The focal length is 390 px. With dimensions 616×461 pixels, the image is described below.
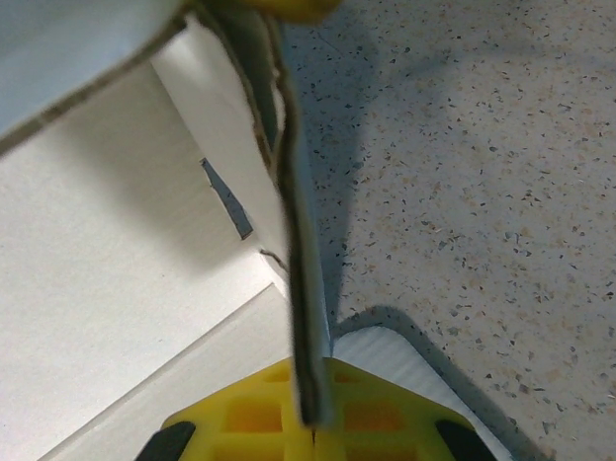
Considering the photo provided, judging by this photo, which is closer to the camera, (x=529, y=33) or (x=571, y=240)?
(x=571, y=240)

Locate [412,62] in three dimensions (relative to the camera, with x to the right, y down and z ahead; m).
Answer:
(0.058, -0.092, 0.213)

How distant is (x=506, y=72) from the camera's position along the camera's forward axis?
0.661 ft

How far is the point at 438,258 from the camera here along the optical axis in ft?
0.52

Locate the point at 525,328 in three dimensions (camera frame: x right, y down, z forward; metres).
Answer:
(0.080, 0.036, 0.141)

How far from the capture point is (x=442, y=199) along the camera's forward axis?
0.560 ft

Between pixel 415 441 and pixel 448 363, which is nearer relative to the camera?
pixel 415 441

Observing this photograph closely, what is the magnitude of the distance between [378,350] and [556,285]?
0.240 feet

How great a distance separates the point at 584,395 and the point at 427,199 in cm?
9.1

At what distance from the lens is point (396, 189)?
17.6cm

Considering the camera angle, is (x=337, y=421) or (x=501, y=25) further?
(x=501, y=25)

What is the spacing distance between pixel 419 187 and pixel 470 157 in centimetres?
2.9

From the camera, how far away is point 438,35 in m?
0.22

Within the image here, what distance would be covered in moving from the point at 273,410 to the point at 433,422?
0.092 feet

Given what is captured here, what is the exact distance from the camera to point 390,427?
0.07m

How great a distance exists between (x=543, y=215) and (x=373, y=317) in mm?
84

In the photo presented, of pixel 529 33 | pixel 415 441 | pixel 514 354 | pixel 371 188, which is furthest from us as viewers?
pixel 529 33

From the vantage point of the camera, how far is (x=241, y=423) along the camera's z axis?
71 millimetres

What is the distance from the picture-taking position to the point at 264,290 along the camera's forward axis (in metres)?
0.16

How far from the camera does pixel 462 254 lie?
6.20 inches

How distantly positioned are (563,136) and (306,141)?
0.12m

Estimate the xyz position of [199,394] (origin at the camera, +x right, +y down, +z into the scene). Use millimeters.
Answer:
(-40, 61, 141)

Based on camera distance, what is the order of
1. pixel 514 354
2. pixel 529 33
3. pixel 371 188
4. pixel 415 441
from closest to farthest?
pixel 415 441, pixel 514 354, pixel 371 188, pixel 529 33
